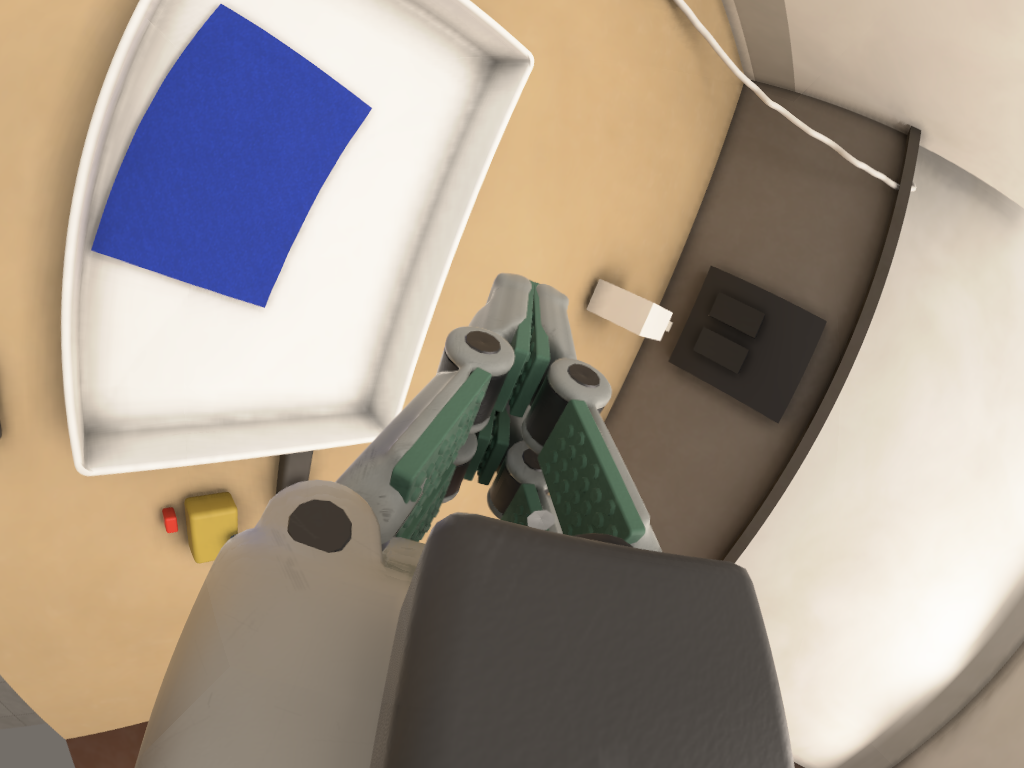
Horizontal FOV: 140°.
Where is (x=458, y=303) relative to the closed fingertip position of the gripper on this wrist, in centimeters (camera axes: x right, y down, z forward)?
(-6.3, -9.2, 36.1)

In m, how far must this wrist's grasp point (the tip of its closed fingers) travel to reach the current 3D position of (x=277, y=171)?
0.264

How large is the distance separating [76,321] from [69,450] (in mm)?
129

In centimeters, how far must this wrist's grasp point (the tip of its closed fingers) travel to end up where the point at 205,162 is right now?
27.0

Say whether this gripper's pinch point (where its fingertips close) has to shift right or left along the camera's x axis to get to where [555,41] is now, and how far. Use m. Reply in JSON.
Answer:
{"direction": "right", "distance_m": 0.054}

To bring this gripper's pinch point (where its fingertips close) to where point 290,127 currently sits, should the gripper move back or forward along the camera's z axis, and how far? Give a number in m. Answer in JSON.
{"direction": "forward", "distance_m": 0.106}

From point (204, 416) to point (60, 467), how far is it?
0.156 m

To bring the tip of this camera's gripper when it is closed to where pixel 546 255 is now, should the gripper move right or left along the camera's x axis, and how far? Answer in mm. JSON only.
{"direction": "right", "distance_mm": 51}

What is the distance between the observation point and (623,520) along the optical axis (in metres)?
0.067

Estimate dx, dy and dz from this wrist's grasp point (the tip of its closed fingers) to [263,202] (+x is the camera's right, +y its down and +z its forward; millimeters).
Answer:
(-188, -133, 123)

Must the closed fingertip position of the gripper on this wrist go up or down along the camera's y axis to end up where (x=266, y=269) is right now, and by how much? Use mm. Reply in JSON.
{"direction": "up", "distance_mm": 87}

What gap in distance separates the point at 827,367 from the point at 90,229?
1.195 metres

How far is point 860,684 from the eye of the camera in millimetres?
754

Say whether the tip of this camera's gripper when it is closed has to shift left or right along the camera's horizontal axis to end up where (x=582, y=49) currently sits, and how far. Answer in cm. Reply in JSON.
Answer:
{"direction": "right", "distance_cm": 9.3}

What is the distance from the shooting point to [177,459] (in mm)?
250

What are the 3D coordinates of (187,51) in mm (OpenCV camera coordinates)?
(-213, -218, 151)

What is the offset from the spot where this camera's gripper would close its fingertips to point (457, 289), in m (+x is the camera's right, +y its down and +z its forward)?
(-0.063, -0.106, 0.348)

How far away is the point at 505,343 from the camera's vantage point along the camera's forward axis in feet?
0.313

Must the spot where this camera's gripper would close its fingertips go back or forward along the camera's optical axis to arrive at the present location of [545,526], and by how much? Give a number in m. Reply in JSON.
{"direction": "back", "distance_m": 0.102}

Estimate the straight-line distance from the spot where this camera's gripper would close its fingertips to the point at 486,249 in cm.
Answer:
38.5
